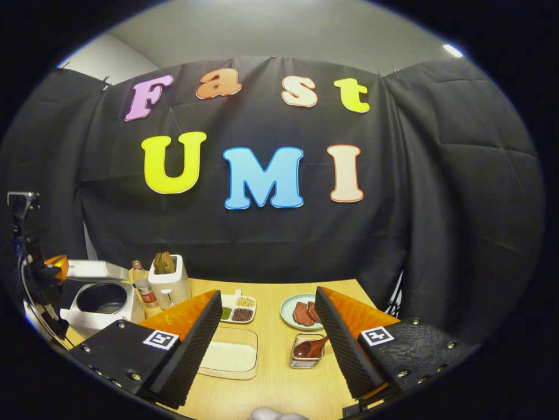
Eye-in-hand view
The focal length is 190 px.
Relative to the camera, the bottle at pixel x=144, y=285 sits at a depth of 0.468 meters.
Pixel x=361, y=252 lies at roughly 0.884 meters from the camera.
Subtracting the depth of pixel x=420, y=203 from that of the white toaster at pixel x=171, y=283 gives -0.250 meters.
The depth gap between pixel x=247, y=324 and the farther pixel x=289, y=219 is 0.339 meters.
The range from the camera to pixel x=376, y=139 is 0.862 meters.
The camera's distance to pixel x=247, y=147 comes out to 0.775 meters.
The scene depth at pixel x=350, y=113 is 0.835 meters.
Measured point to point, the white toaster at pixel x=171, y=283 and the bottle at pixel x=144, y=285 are 0.119 meters apart.
